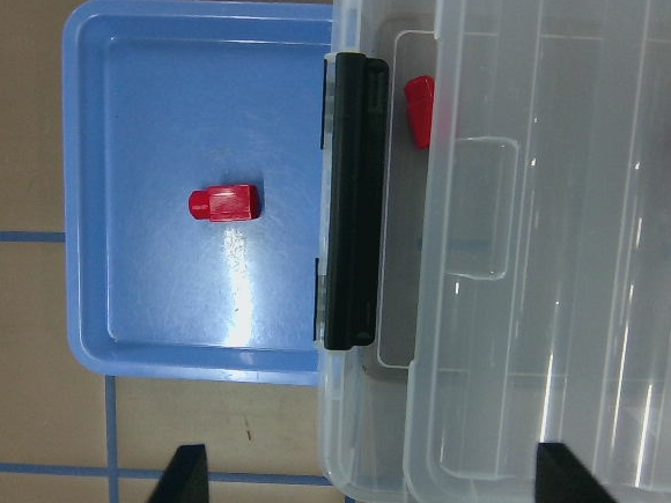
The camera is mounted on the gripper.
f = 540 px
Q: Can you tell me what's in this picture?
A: A blue tray with a small red object in it sits beside a translucent plastic container with a black handle or latch, with another red object visible next to the black part.
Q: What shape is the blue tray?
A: It is a rectangle with rounded corners.
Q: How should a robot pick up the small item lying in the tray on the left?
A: Pinch it gently across its narrow sides.
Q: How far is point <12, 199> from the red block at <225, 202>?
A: I get 213 mm.
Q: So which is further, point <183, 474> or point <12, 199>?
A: I'd go with point <12, 199>.
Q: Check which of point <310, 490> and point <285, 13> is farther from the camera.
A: I think point <310, 490>.
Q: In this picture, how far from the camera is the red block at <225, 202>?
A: The depth is 470 mm.
